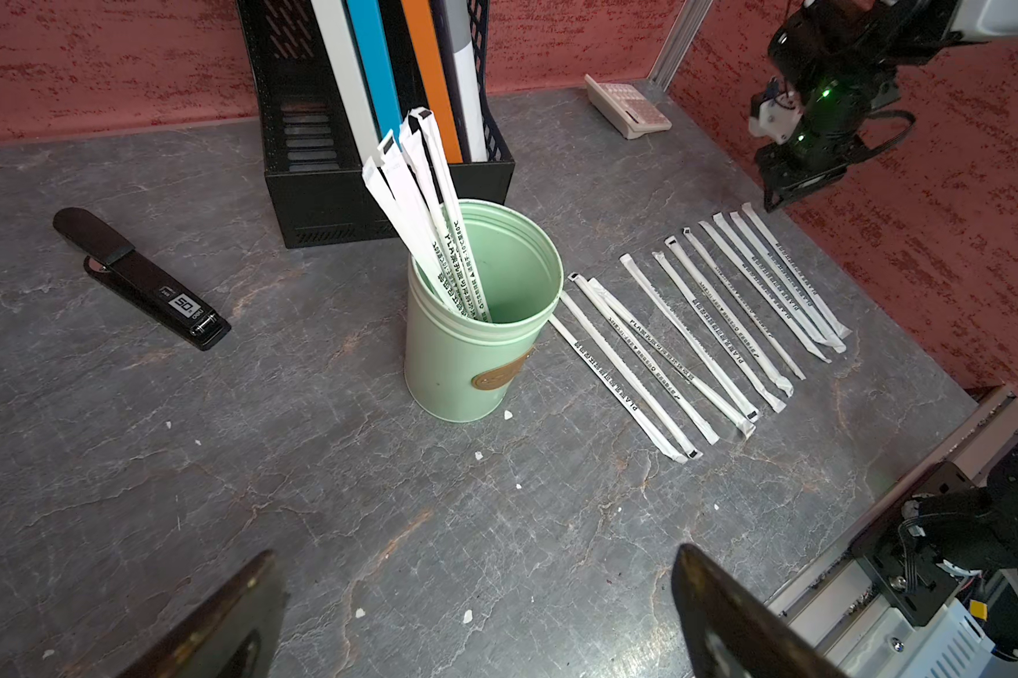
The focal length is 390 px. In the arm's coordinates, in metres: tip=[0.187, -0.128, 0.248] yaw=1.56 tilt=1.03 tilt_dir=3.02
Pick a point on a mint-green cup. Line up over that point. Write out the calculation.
Mint-green cup: pixel (464, 356)
Going straight down, the gripper lands at: (420, 590)
Error right in the image ~ 0.014 m
Error up in the image ~ 0.126 m
Image right, in the arm's axes = (cos(yaw), sin(yaw)) = (cos(1.56), sin(1.56)) = (0.011, 1.000)
Image up, in the arm's axes = (-sin(yaw), cos(yaw)) = (-1.000, 0.011)
Move = error right * image right + error up * image up = 0.014 * (0.011, 1.000) + 0.126 * (-1.000, 0.011) = (-0.126, 0.015) m
New position = tip + move = (0.187, -0.128) + (-0.126, 0.015) = (0.061, -0.113) m
Length of the move = sqrt((-0.126)**2 + 0.015**2) = 0.127 m
Lined up to begin with (within 0.02 m)? 0.127 >= 0.02, so no
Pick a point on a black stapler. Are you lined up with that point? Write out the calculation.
Black stapler: pixel (116, 264)
Going straight down, the gripper lands at: (420, 590)
Error right in the image ~ -0.273 m
Error up in the image ~ 0.219 m
Image right, in the arm's axes = (cos(yaw), sin(yaw)) = (cos(1.56), sin(1.56)) = (0.011, 1.000)
Image up, in the arm's axes = (-sin(yaw), cos(yaw)) = (-1.000, 0.011)
Move = error right * image right + error up * image up = -0.273 * (0.011, 1.000) + 0.219 * (-1.000, 0.011) = (-0.222, -0.271) m
New position = tip + move = (0.187, -0.128) + (-0.222, -0.271) = (-0.035, -0.399) m
Length of the move = sqrt((-0.222)**2 + (-0.271)**2) = 0.350 m
Lined up (within 0.02 m)? 0.350 >= 0.02, so no
